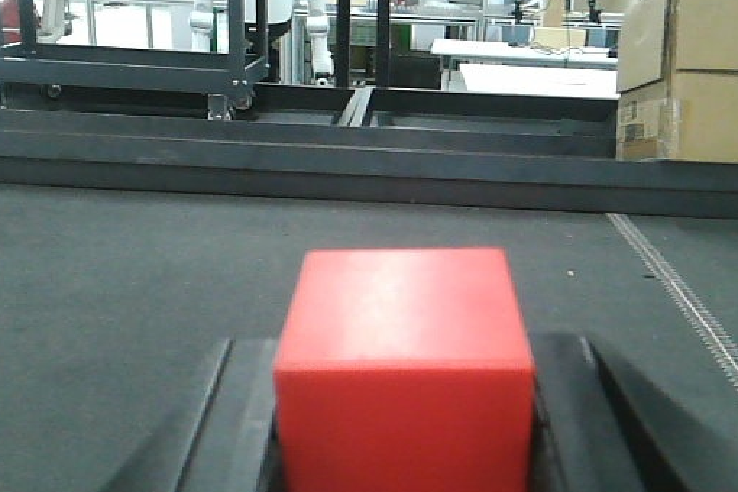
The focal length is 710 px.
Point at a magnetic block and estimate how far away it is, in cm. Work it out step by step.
Location: (405, 430)
Edge pixels: (277, 403), (536, 403)
Size in pixels = 536 - 277 = 259 px
Actual size ≈ 3.1 cm
Distance = focal length × actual size / size in pixels = 710 × 3.1 / 259 = 8.5 cm
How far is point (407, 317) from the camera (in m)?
0.093
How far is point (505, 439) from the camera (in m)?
0.088
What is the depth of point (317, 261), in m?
0.109
